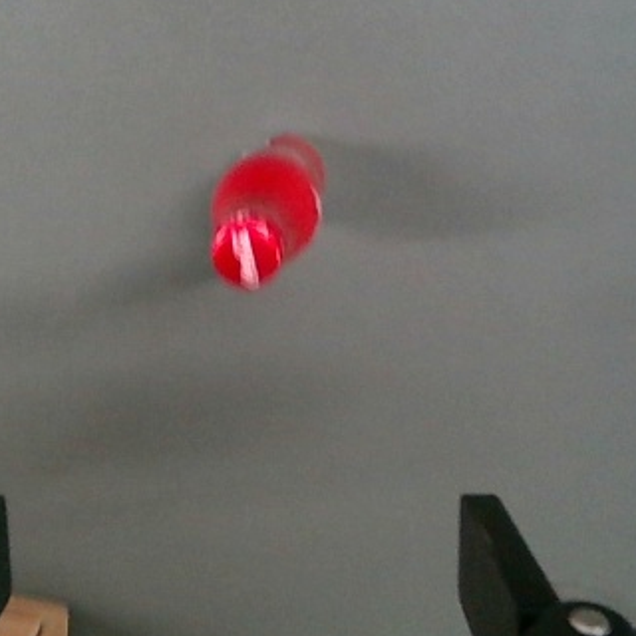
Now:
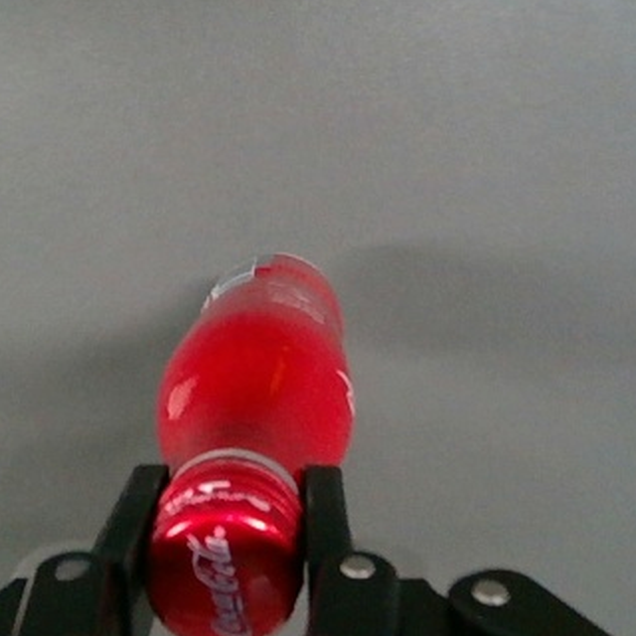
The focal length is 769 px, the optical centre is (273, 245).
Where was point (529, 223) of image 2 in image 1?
[477, 122]
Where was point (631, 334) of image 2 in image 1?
[559, 214]
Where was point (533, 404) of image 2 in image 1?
[479, 270]
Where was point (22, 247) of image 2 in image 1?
[67, 141]
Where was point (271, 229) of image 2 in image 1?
[267, 126]
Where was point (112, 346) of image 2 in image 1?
[139, 222]
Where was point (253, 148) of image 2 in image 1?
[253, 59]
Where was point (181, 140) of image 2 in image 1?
[195, 52]
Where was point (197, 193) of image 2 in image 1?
[208, 97]
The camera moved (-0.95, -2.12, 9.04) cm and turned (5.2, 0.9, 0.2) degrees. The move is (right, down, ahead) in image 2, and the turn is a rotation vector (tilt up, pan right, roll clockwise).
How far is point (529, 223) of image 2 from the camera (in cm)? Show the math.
Same point in image 1: (477, 122)
Lens distortion: small
Without the rotation = (477, 122) rotated by (-5.2, -0.9, -0.2) degrees = (462, 192)
Parallax in x = 462 - 529 = -67 px
Pixels from centre = 462 - 273 = 189 px
Depth = (focal length × move right - pixels from centre × move ahead) / parallax = (769 × (-0.95) - 189 × 9.04) / (-67) = (-730.55 - 1708.56) / (-67) = -2439.11 / (-67) = 36.4 cm
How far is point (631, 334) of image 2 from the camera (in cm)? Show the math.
Same point in image 1: (559, 214)
Lens distortion: small
Without the rotation = (559, 214) rotated by (-5.2, -0.9, -0.2) degrees = (545, 283)
Parallax in x = 545 - 631 = -86 px
Pixels from centre = 545 - 273 = 272 px
Depth = (focal length × move right - pixels from centre × move ahead) / parallax = (769 × (-0.95) - 272 × 9.04) / (-86) = (-730.55 - 2458.88) / (-86) = -3189.43 / (-86) = 37.1 cm
